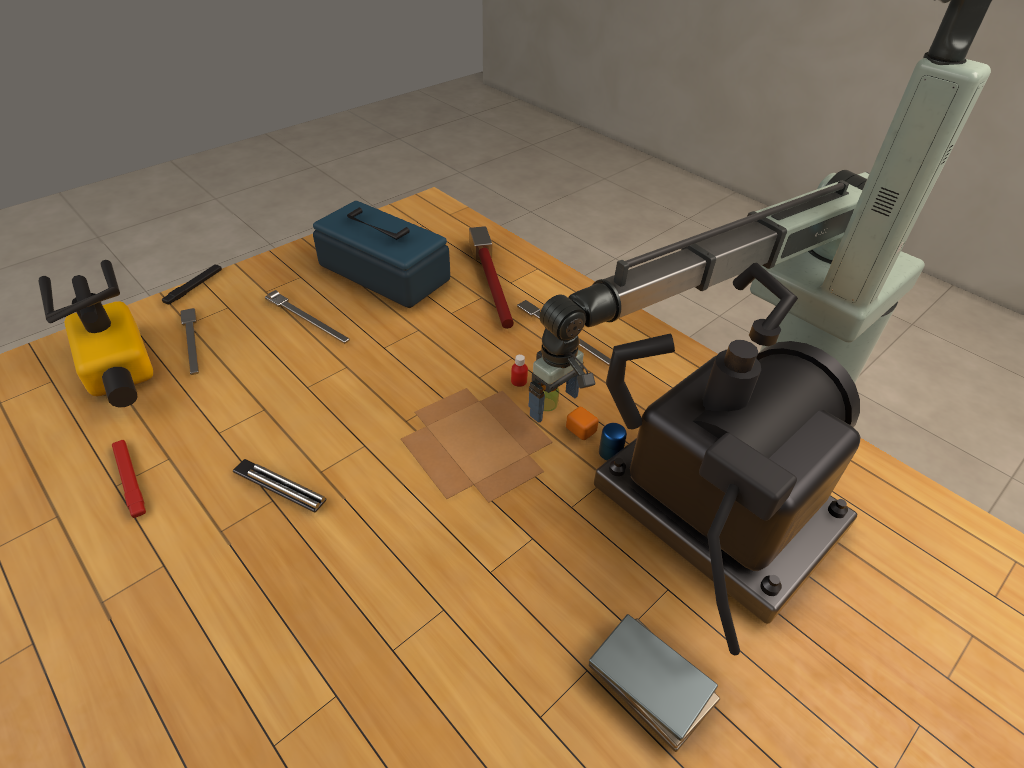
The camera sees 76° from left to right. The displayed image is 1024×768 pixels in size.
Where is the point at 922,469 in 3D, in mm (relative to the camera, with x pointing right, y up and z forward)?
(1431, -298, 2283)

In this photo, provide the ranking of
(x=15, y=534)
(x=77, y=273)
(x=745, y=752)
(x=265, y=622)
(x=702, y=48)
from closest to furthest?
(x=745, y=752), (x=265, y=622), (x=15, y=534), (x=77, y=273), (x=702, y=48)

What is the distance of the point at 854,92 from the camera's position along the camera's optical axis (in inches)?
119.57

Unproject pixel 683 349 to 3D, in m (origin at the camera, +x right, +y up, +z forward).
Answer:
(0.404, 0.081, 1.544)

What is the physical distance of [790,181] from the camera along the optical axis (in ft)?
11.358

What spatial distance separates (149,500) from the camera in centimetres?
119.8

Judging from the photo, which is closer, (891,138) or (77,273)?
(891,138)

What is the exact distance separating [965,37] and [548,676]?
1287mm

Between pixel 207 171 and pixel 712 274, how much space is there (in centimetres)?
339.5

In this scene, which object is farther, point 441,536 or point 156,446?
point 156,446

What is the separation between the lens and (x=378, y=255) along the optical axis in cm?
157.5

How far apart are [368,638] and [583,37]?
3968 millimetres

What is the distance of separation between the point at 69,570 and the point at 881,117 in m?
3.450

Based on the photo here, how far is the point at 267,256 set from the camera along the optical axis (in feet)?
5.852

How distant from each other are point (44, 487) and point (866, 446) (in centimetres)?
159.6

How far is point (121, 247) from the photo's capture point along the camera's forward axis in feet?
10.391

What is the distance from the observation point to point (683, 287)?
51.46 inches

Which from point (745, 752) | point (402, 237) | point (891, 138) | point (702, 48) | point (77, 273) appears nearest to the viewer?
point (745, 752)

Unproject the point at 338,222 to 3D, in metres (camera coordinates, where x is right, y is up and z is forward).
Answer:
(-0.442, 0.411, 1.667)

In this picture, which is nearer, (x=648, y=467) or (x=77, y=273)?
(x=648, y=467)

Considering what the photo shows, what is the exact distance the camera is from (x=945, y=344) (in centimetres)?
278.4

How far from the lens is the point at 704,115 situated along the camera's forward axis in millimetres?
3654

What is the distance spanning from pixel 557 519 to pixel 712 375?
1.261 feet
